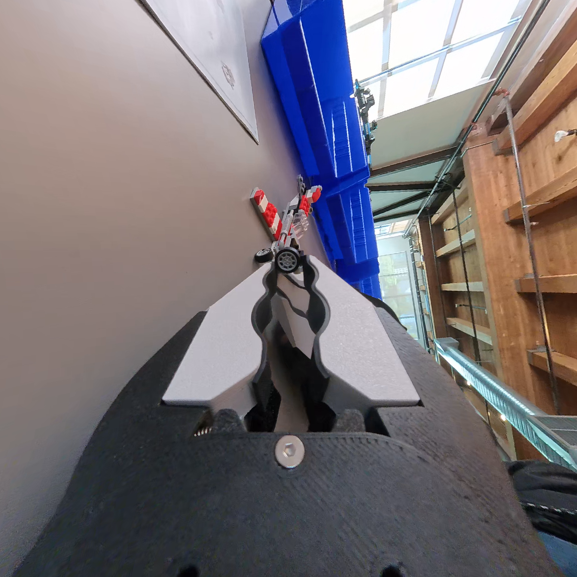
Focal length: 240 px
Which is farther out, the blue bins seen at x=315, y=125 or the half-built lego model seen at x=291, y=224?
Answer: the blue bins
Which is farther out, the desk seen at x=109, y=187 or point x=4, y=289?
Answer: the desk seen at x=109, y=187
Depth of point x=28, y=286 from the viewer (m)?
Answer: 0.065 meters
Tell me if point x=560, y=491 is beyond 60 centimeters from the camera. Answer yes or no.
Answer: no
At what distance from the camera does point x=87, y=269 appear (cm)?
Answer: 7.9 centimeters
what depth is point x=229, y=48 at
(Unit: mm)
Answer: 200 millimeters
